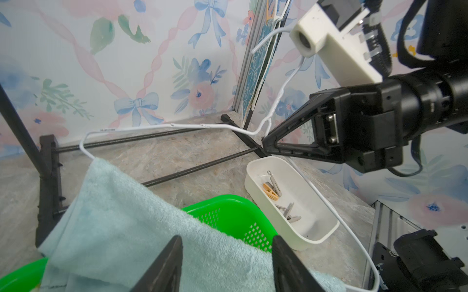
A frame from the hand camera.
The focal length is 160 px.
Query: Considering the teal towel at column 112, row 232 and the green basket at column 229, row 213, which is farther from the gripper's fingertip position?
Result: The green basket
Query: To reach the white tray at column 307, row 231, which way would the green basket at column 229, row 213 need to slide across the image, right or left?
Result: Right
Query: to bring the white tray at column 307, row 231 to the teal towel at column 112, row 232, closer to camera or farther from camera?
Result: Closer
